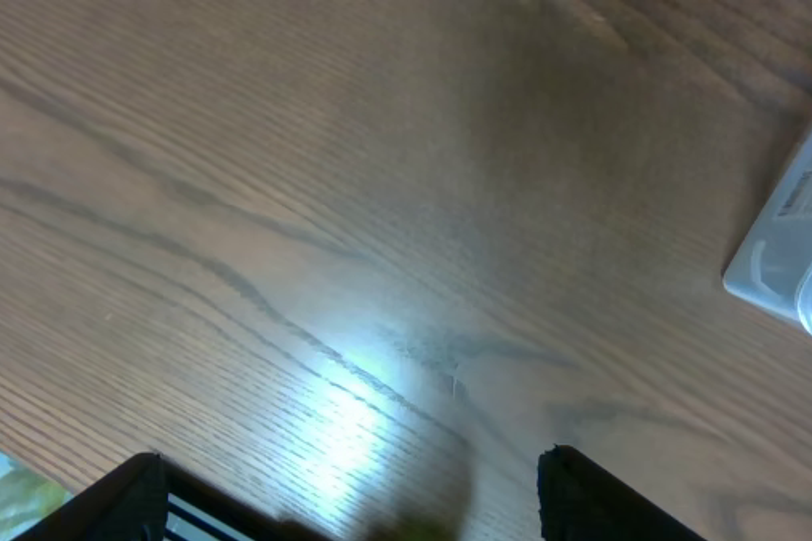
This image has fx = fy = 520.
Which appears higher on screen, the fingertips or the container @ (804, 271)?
The container @ (804, 271)

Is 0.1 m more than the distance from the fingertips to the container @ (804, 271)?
Nope

